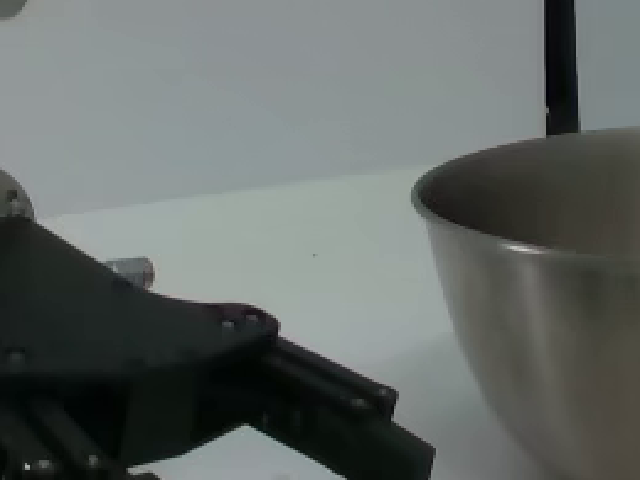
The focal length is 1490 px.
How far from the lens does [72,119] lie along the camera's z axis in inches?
34.42

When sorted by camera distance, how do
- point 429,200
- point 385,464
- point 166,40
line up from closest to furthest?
point 385,464, point 429,200, point 166,40

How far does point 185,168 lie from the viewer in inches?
35.87

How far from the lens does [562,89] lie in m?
1.028

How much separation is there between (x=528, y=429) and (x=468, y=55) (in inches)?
23.14

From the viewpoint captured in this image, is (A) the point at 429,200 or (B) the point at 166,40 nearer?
(A) the point at 429,200

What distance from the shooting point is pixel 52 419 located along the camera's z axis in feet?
1.015

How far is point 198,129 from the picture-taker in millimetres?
910

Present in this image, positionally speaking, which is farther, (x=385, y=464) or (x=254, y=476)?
(x=254, y=476)

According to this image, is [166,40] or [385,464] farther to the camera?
[166,40]

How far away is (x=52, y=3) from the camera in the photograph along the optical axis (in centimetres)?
85.3

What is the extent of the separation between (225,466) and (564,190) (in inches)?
5.97

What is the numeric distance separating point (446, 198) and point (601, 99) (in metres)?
0.534

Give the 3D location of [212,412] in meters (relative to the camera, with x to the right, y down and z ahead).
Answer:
(-0.025, 0.040, 0.349)

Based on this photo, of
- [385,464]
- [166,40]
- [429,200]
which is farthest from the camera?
[166,40]

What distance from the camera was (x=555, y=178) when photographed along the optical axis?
0.522 m

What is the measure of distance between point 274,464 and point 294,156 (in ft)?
1.563

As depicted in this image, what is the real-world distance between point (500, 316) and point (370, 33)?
22.18 inches

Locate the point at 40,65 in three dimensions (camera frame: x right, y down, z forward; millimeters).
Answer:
(-161, -101, 858)

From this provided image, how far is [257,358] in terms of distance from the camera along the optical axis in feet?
1.157

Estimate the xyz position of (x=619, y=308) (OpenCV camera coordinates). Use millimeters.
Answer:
(75, 17, 372)

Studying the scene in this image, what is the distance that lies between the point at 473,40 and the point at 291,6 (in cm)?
13.8

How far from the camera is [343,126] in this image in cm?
95.5
